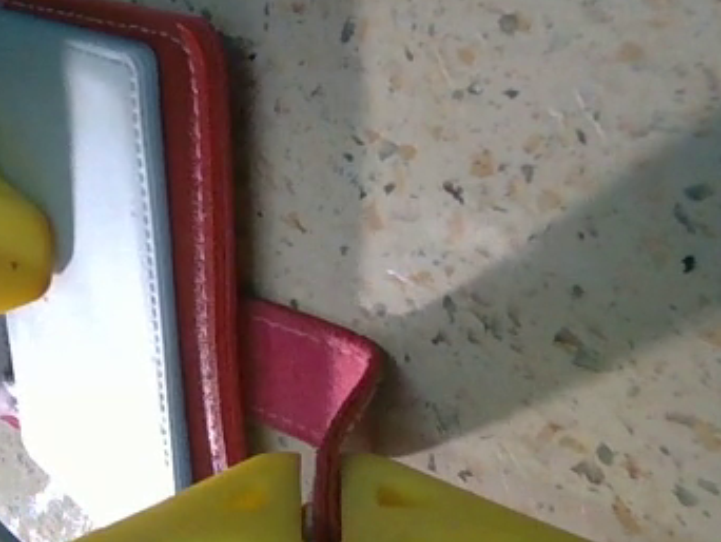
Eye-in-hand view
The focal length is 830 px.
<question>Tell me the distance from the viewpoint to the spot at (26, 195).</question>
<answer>Approx. 13.9 centimetres</answer>
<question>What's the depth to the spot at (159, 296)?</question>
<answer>Approx. 12.1 centimetres</answer>
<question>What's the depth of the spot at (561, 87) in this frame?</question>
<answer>Approx. 8.0 centimetres</answer>
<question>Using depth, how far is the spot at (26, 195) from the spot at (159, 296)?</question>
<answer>Approx. 3.7 centimetres</answer>
